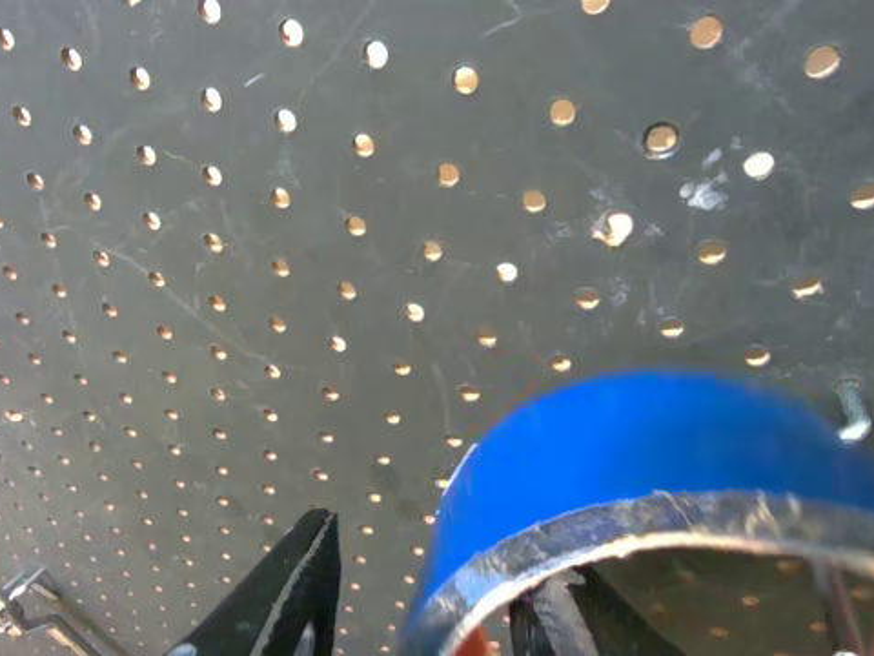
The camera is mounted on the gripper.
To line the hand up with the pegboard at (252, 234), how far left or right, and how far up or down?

48 mm to the left; 20 mm up

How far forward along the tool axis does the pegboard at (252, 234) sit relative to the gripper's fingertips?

about 84 mm

